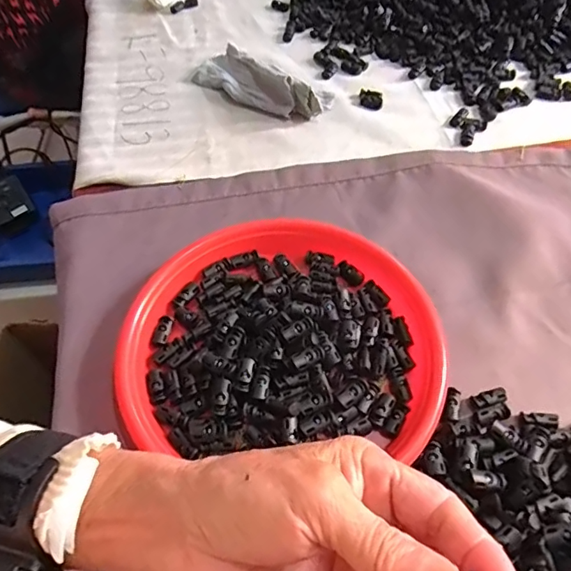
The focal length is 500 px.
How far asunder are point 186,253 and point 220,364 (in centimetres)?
11.6

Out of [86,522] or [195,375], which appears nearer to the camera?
[86,522]

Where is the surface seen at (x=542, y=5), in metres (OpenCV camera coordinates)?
(0.347, -0.378, 0.676)

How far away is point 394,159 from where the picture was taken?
54.3 centimetres

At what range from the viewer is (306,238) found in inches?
18.80

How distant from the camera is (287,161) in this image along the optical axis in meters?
0.56

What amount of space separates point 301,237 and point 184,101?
0.917 feet

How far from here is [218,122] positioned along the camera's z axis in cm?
60.7

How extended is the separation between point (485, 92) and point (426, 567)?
0.60 meters

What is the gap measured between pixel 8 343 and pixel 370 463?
66.1cm

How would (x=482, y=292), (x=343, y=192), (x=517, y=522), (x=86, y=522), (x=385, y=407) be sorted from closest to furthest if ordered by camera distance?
(x=86, y=522), (x=517, y=522), (x=385, y=407), (x=482, y=292), (x=343, y=192)

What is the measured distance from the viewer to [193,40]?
712 millimetres

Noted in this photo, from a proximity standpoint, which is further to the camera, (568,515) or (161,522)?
(568,515)

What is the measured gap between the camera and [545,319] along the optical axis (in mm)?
442

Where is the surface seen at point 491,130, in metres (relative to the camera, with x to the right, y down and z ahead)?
(0.242, -0.182, 0.588)

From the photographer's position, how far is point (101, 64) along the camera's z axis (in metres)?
0.68

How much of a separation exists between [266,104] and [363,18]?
22.1cm

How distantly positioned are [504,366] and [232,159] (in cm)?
35.5

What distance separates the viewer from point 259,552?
0.576 feet

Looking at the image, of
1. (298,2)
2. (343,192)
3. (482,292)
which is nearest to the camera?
(482,292)

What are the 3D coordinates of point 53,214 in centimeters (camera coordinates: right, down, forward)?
(-23.9, -7.4, 51.8)

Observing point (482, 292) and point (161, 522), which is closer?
point (161, 522)

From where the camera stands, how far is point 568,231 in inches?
19.57
